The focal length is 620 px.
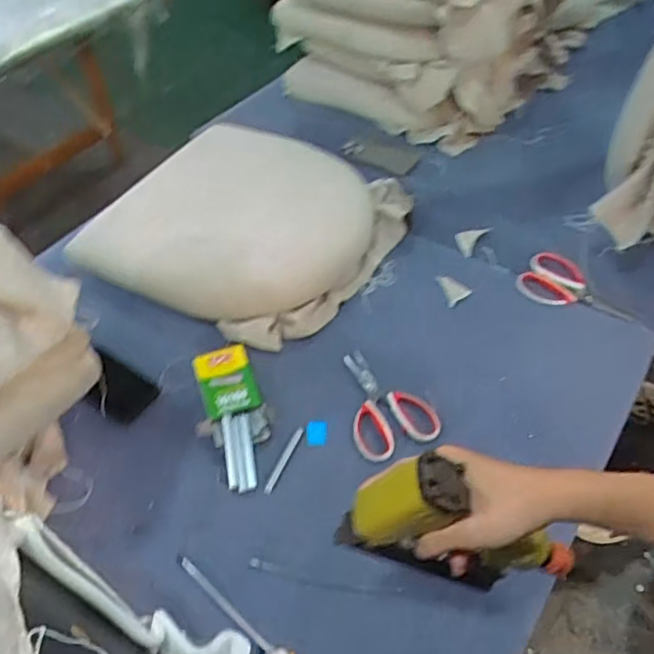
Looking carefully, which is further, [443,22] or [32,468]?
[443,22]

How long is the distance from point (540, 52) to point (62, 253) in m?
1.040

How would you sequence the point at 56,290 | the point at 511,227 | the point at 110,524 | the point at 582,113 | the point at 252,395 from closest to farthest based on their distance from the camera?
1. the point at 56,290
2. the point at 110,524
3. the point at 252,395
4. the point at 511,227
5. the point at 582,113

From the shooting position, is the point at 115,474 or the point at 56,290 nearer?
the point at 56,290

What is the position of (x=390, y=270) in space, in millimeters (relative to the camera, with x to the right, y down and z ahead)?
(109, -97, 1058)

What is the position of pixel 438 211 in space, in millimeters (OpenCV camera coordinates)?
(207, -214, 1141)

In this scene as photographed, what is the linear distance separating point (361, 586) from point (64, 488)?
1.312ft

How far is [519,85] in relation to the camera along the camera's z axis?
1.317m

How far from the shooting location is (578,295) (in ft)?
3.328

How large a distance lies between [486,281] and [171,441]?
578mm

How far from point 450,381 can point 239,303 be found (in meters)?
0.421

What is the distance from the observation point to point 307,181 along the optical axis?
107.9 cm

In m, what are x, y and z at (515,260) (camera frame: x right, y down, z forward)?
(0.331, -0.116, 1.079)

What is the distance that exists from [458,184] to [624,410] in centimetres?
51.0

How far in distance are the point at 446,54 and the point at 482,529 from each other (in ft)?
3.175

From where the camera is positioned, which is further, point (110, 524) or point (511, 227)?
point (511, 227)

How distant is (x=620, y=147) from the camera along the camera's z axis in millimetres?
909

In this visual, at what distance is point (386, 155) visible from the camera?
1.233m

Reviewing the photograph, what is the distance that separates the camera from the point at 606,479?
0.464 m

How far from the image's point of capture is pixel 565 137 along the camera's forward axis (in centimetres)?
127.0

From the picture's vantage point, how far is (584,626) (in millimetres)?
1381

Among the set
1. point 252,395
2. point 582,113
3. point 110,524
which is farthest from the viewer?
point 582,113

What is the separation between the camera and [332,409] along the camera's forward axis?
2.920ft
